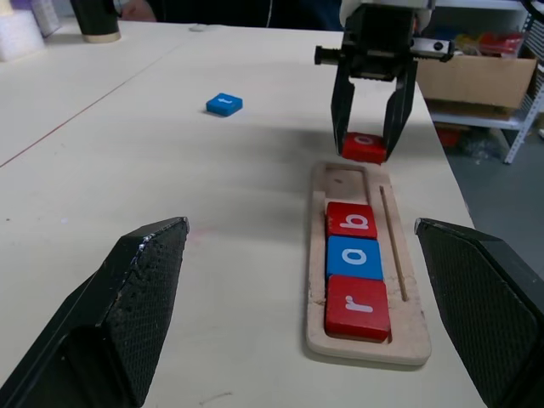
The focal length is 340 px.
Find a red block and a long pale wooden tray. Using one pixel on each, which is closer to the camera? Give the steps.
Red block: at (358, 309), depth ~ 17.0 cm
Long pale wooden tray: at (358, 184), depth ~ 26.9 cm
Comparison: 17.0 < 26.9
Closer: red block
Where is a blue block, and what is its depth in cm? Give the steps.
Pixel: (352, 257)
Edge pixels: (327, 257), (380, 258)
Span in pixels = sqrt((380 - 327)**2 + (258 - 257)**2) = 53 px
True span ~ 3.1 cm
Distance = focal length * true span / span in pixels = 340 * 3.1 / 53 = 19.9 cm
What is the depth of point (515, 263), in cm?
6.9
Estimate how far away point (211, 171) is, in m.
0.284
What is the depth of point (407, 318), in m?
0.173
